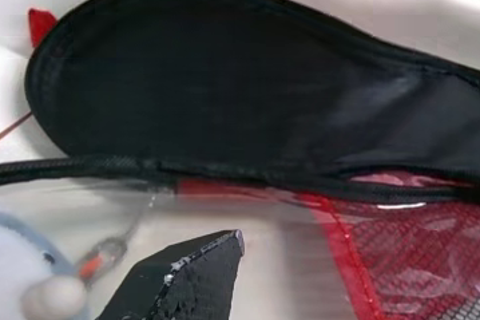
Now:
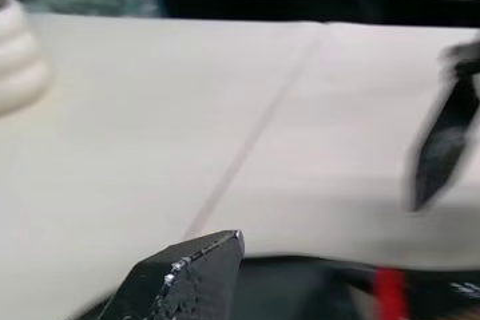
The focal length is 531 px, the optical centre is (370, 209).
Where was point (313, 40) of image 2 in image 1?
out of view
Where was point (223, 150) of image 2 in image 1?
out of view
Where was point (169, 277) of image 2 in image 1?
on the gripper
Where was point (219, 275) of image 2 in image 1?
on the gripper
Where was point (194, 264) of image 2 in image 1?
on the gripper
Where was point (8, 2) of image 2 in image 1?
out of view
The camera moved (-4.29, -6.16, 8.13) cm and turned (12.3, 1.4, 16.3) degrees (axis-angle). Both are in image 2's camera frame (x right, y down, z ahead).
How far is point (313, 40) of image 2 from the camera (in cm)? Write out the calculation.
Match in image 1: out of view, so can't triangulate
Depth ~ 59.0 cm
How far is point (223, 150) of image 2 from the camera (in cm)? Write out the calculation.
Match in image 1: out of view, so can't triangulate
Depth ~ 39.6 cm
